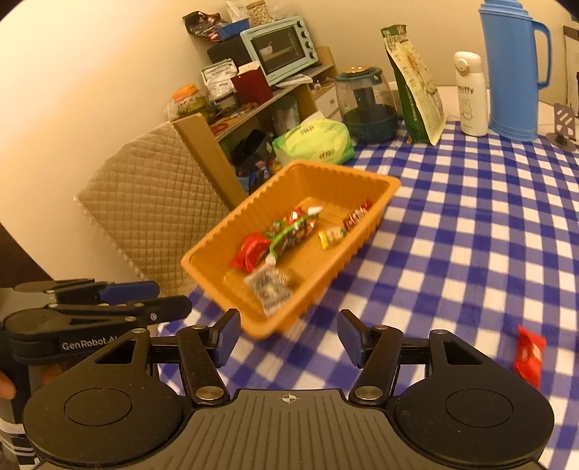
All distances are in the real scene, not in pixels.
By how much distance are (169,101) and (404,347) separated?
1.258 meters

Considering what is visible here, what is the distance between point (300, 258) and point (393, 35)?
1.598 feet

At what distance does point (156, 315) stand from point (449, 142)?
584 mm

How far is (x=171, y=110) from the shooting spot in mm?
922

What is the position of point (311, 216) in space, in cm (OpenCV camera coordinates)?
(3.6, -5.2, 41.1)

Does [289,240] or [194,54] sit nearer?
[289,240]

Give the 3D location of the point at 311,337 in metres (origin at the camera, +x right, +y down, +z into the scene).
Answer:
(0.027, 0.101, 0.305)

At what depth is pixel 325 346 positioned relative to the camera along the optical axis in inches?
11.46

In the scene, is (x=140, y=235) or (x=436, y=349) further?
(x=140, y=235)

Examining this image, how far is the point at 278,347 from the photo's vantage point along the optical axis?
0.309 meters

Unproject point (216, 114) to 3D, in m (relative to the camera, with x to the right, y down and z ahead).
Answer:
(-0.300, -0.574, 1.010)

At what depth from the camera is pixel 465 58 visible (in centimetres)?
33.2

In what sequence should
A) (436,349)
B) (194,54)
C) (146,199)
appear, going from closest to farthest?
(436,349) < (146,199) < (194,54)

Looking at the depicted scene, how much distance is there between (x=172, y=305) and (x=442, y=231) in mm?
338

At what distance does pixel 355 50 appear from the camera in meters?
1.058

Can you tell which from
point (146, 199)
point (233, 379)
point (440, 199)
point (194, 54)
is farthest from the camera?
point (194, 54)

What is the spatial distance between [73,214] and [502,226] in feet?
4.132

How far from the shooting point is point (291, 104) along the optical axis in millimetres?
1171

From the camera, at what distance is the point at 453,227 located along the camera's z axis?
32.7 centimetres

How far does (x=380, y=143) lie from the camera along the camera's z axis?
53.1cm

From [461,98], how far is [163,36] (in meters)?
1.226

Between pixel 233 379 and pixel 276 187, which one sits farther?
pixel 276 187

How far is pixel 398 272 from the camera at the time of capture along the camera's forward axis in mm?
318
